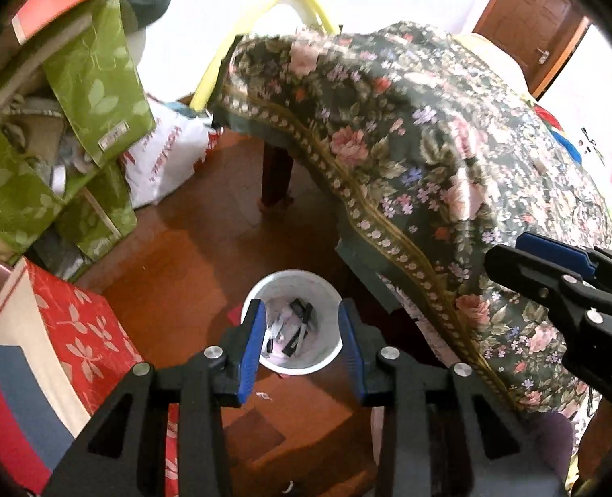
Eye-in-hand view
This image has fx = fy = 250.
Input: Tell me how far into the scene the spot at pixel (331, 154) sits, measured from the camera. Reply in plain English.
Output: Along the camera's viewing axis, the spot at pixel (331, 154) is 0.300 metres out.
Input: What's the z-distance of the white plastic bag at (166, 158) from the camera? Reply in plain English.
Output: From the viewpoint of this photo, the white plastic bag at (166, 158) is 0.559 metres away.
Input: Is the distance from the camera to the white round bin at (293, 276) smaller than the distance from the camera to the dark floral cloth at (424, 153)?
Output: no
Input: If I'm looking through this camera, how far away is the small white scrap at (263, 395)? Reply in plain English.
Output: Along the camera's viewing axis, the small white scrap at (263, 395) is 0.500 metres out.
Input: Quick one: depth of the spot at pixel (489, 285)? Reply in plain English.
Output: The spot at pixel (489, 285) sits 0.233 metres from the camera.
